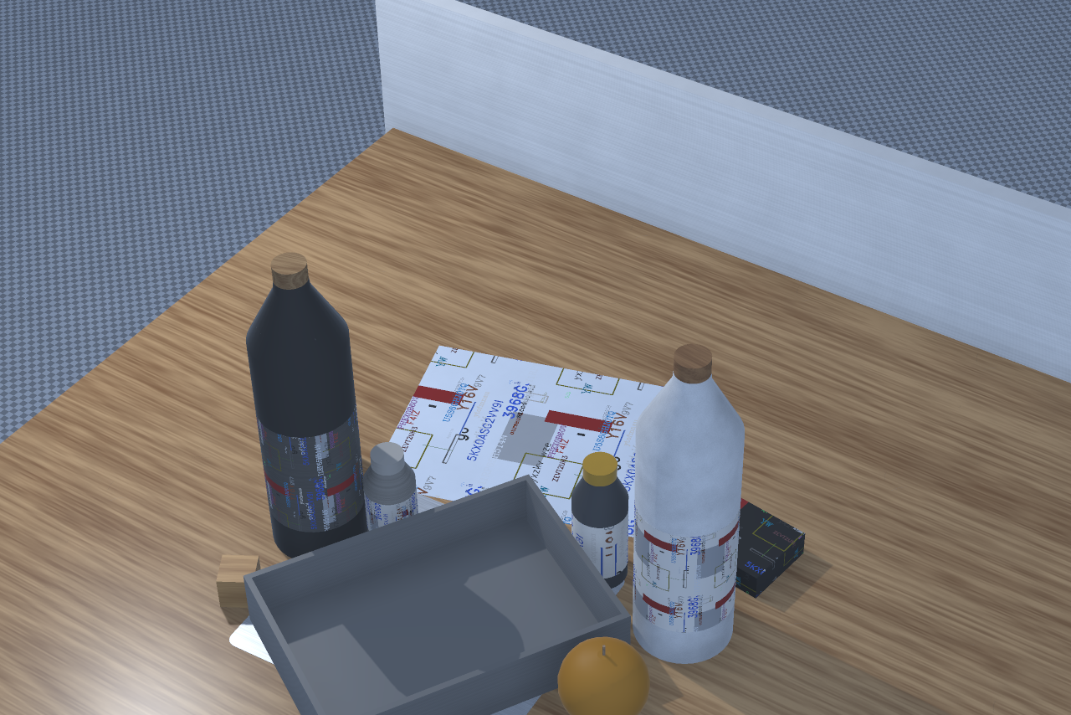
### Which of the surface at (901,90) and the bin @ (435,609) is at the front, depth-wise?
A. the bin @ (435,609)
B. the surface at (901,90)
A

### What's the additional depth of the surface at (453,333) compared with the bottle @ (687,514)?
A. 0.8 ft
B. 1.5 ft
B

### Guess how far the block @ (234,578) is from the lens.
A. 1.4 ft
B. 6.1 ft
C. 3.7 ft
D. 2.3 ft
B

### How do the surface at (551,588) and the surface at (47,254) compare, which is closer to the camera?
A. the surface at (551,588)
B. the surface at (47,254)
A

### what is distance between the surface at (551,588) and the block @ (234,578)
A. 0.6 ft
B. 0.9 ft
B

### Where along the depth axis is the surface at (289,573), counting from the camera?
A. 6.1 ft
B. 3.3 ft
A

